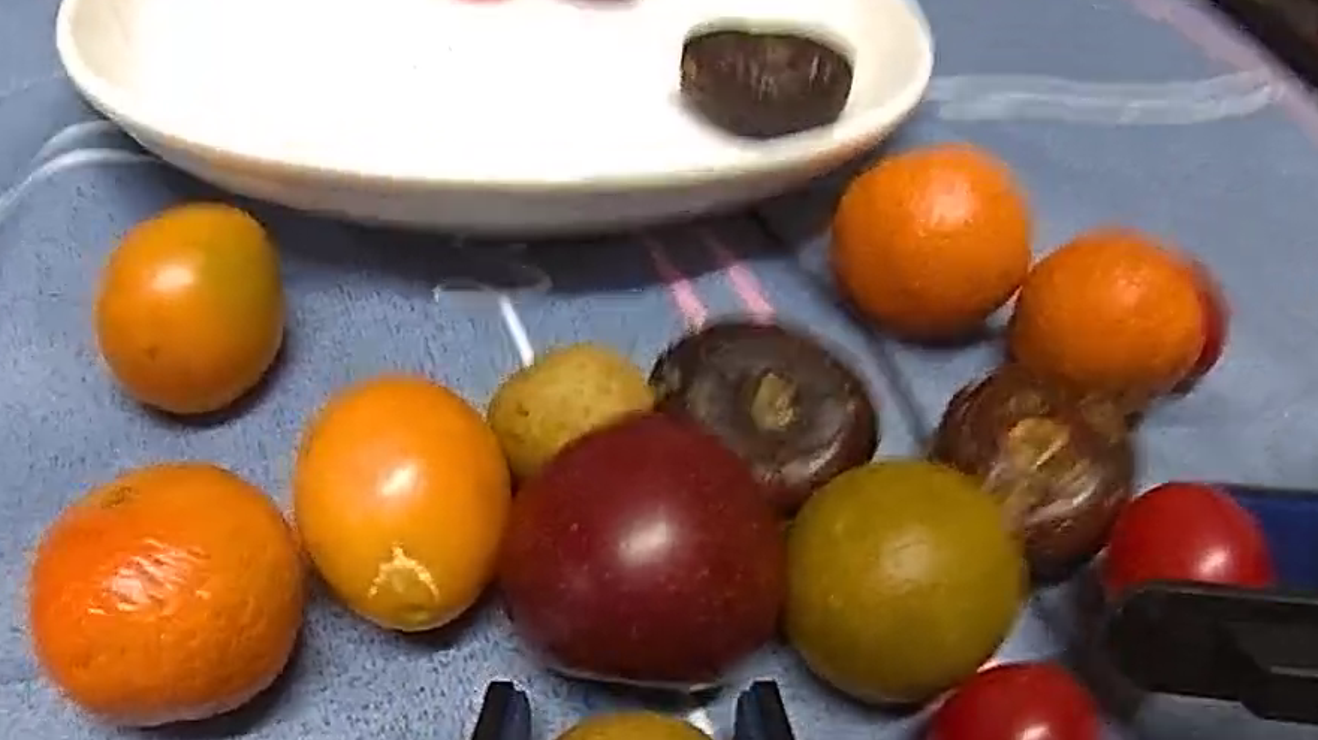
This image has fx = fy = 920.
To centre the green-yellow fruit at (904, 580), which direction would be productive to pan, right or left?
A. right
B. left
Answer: A
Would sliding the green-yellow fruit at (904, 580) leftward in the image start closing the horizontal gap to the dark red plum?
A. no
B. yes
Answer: B
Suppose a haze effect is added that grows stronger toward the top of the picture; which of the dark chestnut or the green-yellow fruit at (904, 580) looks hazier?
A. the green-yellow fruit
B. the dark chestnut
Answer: B
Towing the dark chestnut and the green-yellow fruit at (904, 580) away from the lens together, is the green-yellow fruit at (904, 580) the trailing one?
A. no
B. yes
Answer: B
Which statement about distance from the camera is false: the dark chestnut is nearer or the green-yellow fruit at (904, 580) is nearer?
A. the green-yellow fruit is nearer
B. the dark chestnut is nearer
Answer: B
